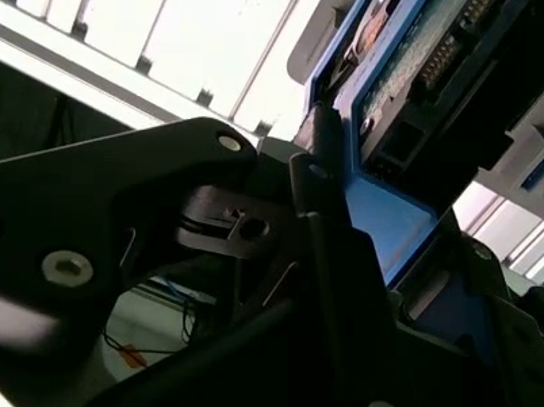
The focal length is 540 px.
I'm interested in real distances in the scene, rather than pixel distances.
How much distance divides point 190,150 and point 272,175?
2.1 centimetres

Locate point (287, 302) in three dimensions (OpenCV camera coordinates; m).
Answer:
(0.003, 0.016, 0.087)

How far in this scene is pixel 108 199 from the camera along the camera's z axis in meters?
0.087

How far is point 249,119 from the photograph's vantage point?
13.31 inches

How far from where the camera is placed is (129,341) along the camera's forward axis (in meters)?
1.455

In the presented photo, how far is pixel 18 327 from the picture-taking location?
0.070 meters

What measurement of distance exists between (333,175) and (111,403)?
7.4 cm

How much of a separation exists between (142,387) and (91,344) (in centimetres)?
1.3

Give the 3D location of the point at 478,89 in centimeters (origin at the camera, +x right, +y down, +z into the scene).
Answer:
(4.5, -2.5, 11.3)

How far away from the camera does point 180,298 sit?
4.338 ft

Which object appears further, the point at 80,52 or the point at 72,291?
the point at 80,52

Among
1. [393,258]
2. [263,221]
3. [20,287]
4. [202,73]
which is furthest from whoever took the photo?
[202,73]

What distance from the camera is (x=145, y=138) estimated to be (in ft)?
0.343

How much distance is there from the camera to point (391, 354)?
7.5 centimetres

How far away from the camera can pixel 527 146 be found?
0.307m

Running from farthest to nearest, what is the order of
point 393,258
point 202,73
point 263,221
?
point 202,73 → point 393,258 → point 263,221

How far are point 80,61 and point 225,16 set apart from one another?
9.4 centimetres

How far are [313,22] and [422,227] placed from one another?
0.198 m

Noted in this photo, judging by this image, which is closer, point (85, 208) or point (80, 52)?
point (85, 208)

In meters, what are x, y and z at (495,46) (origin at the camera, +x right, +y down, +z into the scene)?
(0.047, -0.033, 0.108)

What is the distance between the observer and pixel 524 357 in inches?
3.35

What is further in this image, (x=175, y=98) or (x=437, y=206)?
(x=175, y=98)
